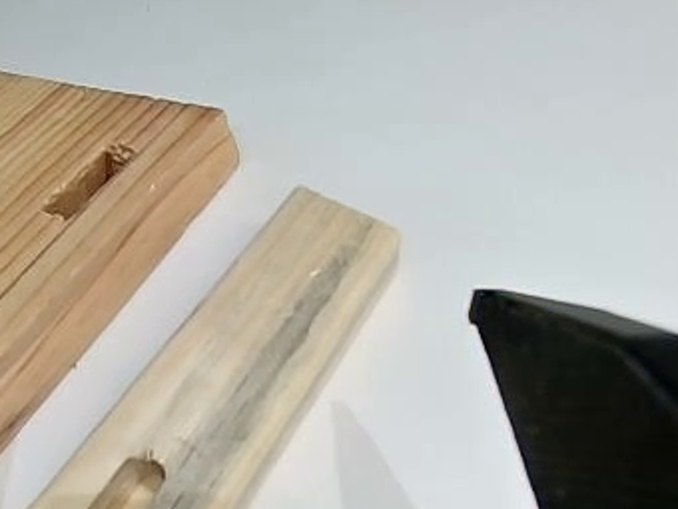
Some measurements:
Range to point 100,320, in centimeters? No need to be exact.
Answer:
16
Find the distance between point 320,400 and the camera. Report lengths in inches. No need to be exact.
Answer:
6
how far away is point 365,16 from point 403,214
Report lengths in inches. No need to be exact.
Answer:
6
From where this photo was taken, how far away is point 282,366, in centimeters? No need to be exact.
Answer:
14
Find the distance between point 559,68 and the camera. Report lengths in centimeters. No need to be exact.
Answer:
25
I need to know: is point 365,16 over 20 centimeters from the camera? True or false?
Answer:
true
